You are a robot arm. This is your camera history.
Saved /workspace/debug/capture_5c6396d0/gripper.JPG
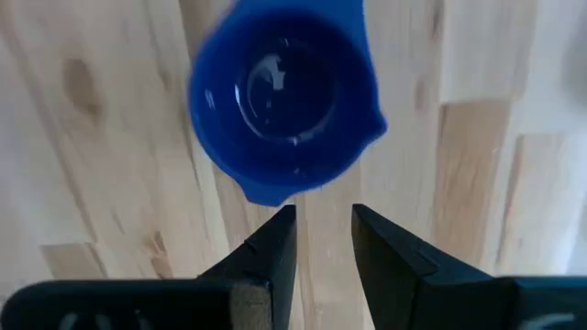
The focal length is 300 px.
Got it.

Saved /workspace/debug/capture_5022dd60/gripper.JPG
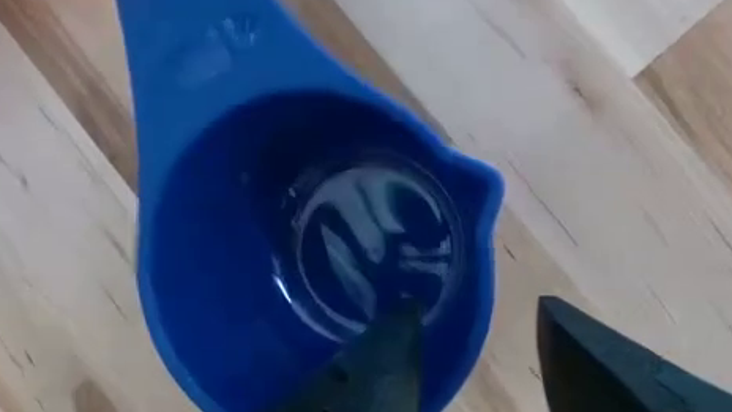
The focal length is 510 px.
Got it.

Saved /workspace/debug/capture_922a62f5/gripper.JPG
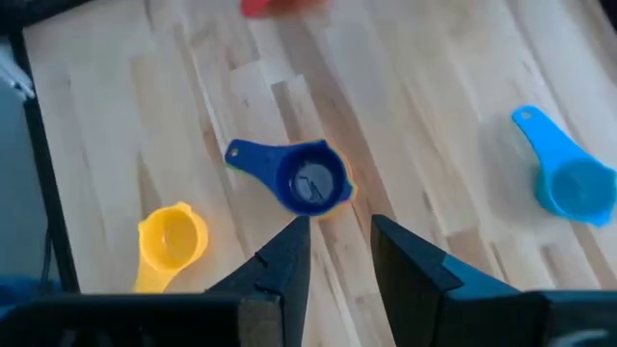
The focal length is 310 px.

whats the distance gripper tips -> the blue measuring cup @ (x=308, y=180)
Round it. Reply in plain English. Straight-line range from the fingertips to the blue measuring cup @ (x=308, y=180): 25 cm.
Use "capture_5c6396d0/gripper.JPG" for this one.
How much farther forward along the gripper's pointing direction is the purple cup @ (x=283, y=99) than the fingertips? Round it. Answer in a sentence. Along the gripper's pointing direction, the purple cup @ (x=283, y=99) lies ahead of the fingertips by 7 cm.
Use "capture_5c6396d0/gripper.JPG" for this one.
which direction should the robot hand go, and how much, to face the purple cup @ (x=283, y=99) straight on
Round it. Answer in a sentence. The in-plane displacement between the gripper axis and the purple cup @ (x=283, y=99) amounts to 2 cm to the left and 3 cm up.
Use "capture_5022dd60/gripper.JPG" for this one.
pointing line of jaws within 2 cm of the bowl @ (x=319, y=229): Nope
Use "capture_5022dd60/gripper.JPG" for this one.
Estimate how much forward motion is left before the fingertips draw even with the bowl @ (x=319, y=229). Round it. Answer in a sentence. In the gripper's forward direction, the gap from the tips to the bowl @ (x=319, y=229) measures 4 cm.
